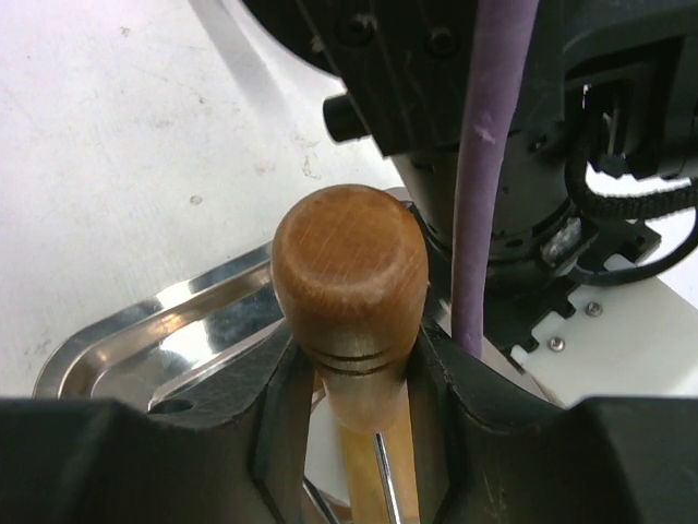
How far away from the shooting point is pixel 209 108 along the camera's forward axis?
31.7 cm

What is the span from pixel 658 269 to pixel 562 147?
79mm

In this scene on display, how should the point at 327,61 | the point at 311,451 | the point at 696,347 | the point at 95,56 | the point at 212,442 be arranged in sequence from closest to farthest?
1. the point at 212,442
2. the point at 327,61
3. the point at 696,347
4. the point at 311,451
5. the point at 95,56

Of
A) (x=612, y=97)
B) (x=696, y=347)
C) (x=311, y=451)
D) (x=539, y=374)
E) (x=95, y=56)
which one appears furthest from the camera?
(x=95, y=56)

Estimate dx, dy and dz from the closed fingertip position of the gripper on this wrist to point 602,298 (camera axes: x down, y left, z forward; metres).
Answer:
(-0.004, -0.095, 0.029)

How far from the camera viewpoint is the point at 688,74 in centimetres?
9.5

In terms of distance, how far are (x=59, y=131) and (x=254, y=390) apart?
26.5 cm

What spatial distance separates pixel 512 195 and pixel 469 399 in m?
0.074

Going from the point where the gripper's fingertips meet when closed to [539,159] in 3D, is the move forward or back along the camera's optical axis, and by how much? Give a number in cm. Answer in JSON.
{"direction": "back", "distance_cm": 2.5}

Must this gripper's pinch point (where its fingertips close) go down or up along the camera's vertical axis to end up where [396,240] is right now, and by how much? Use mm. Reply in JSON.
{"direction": "up", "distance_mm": 21}

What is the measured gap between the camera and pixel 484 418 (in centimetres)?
6.6

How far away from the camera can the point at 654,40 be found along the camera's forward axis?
86 mm

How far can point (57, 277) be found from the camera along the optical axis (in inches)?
9.65

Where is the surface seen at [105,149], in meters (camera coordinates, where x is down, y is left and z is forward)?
(-0.066, 0.143, 0.283)

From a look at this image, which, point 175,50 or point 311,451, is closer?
point 311,451

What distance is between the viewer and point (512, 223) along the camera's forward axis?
0.476ft

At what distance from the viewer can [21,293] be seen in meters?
0.237

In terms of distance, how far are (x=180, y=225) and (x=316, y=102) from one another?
0.461ft

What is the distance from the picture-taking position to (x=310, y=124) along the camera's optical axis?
0.337 m

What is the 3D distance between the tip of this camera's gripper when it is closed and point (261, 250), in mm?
146

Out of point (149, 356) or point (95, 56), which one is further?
point (95, 56)

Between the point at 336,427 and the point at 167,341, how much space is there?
0.325ft

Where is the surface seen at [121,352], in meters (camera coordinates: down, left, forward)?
(0.045, 0.113, 0.239)

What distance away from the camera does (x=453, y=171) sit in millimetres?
125

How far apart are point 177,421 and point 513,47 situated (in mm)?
73

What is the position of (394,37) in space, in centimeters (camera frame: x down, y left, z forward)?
(-3.5, -0.7, 7.3)

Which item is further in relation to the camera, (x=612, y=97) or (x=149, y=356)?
(x=149, y=356)
